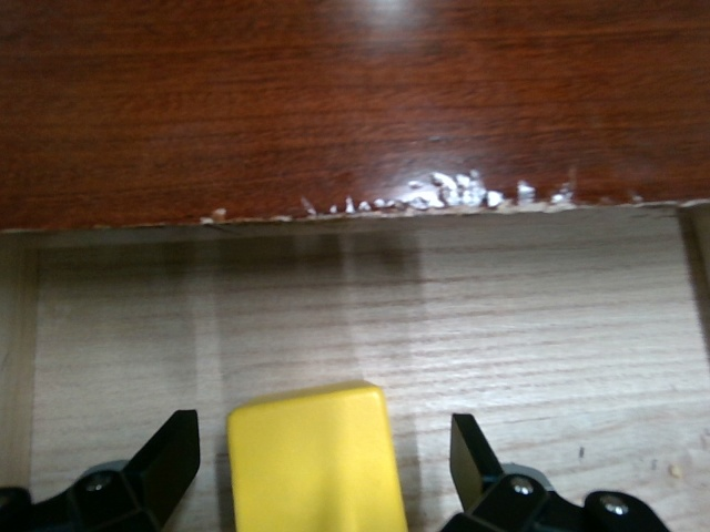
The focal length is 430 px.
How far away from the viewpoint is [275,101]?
11.4 centimetres

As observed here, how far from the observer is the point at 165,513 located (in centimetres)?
12.4

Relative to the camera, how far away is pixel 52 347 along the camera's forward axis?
17.4 cm

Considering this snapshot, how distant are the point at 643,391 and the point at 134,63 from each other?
234 millimetres

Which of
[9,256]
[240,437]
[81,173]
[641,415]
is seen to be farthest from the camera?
[641,415]

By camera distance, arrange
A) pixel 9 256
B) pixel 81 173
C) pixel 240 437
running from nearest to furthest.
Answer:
1. pixel 81 173
2. pixel 240 437
3. pixel 9 256

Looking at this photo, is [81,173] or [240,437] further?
[240,437]

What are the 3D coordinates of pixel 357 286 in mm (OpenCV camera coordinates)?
(0, 8, 192)

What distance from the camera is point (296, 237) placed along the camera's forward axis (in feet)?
0.638

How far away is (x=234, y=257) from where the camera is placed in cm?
19.0

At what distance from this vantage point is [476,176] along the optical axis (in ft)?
0.375

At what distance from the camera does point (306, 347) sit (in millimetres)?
184

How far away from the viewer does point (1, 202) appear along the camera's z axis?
0.101 metres

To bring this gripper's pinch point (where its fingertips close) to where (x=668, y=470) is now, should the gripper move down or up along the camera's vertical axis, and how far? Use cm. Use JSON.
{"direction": "down", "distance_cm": 3.0}

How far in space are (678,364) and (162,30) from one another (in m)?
0.245

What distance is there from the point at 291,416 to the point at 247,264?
7.8 cm

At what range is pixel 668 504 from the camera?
185mm

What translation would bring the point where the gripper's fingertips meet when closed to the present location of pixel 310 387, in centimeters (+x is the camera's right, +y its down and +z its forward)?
(-0.9, -1.0, 1.5)

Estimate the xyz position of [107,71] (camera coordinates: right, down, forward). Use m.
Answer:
(-0.065, -0.051, 0.111)

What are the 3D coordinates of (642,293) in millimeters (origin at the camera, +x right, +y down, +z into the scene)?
(137, 12, 204)

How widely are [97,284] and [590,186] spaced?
0.620ft

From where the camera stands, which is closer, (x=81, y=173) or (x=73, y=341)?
(x=81, y=173)

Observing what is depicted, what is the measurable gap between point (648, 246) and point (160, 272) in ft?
0.756

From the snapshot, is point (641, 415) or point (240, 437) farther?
point (641, 415)

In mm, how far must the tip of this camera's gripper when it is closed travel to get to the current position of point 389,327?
49

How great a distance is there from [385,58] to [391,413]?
0.136m

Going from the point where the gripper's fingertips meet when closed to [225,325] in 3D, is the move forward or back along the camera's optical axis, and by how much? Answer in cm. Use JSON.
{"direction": "forward", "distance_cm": 1.9}
